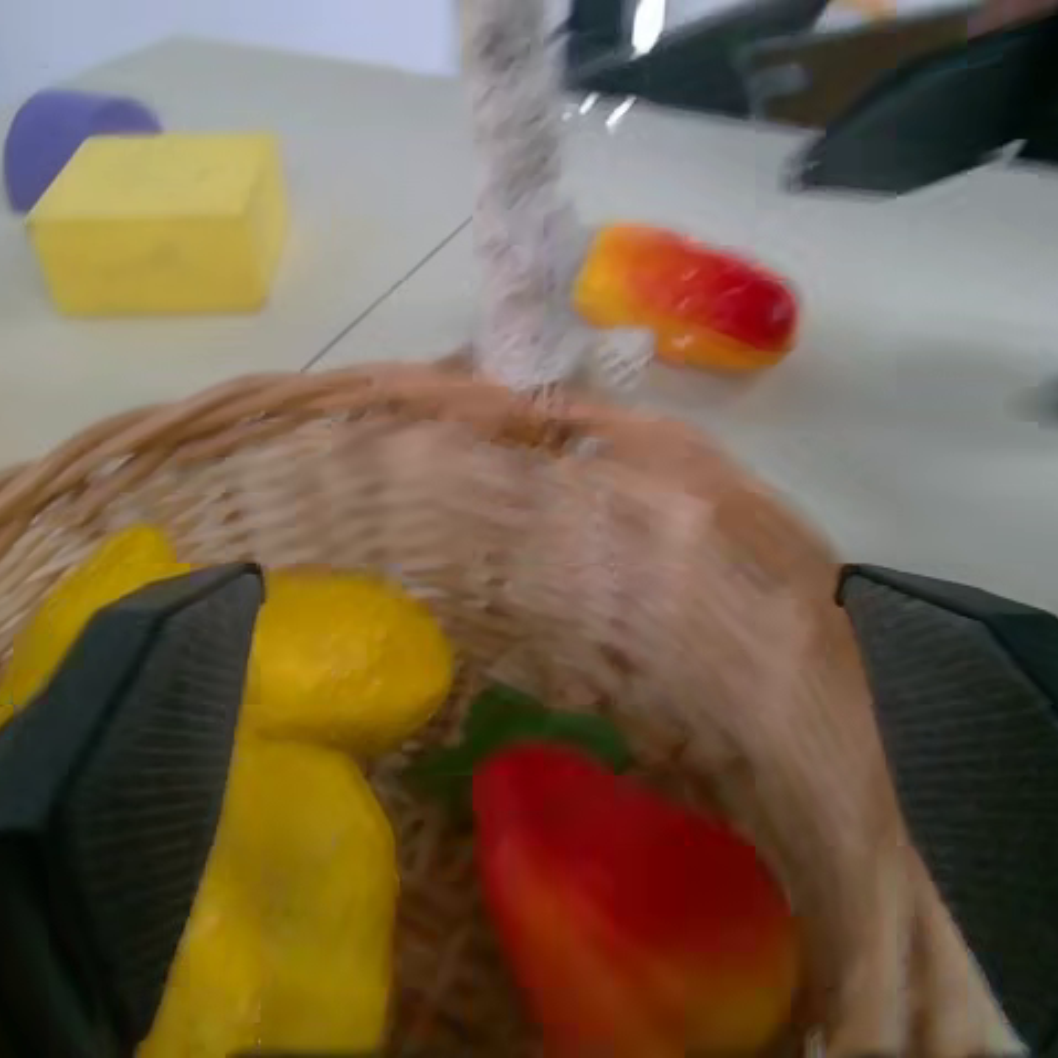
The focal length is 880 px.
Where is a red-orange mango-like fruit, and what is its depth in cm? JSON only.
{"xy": [692, 292], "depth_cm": 35.8}
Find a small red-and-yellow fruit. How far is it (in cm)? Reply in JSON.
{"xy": [639, 893], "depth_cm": 14.1}
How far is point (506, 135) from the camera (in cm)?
15.3
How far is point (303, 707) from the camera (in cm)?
20.7
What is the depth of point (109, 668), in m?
0.071
